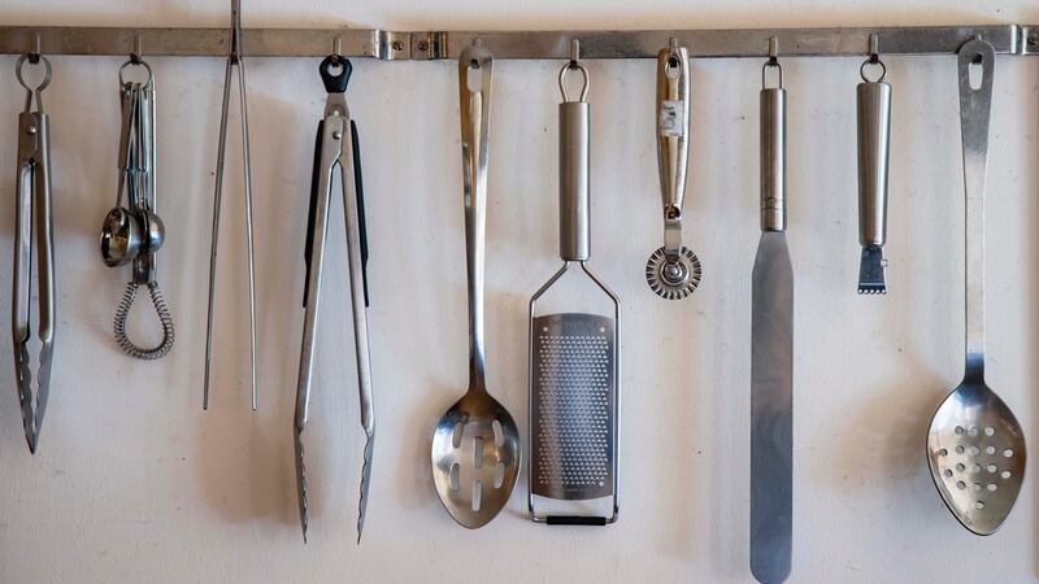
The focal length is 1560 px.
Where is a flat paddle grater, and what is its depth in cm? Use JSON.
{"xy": [574, 358], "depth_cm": 107.7}
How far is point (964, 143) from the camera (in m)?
1.054
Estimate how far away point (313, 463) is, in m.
1.098
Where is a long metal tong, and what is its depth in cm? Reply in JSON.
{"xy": [316, 257], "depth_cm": 106.1}
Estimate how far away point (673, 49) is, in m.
1.058
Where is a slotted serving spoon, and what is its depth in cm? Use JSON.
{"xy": [974, 408], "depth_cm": 106.5}
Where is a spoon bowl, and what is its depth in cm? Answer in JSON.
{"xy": [977, 456], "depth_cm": 106.6}
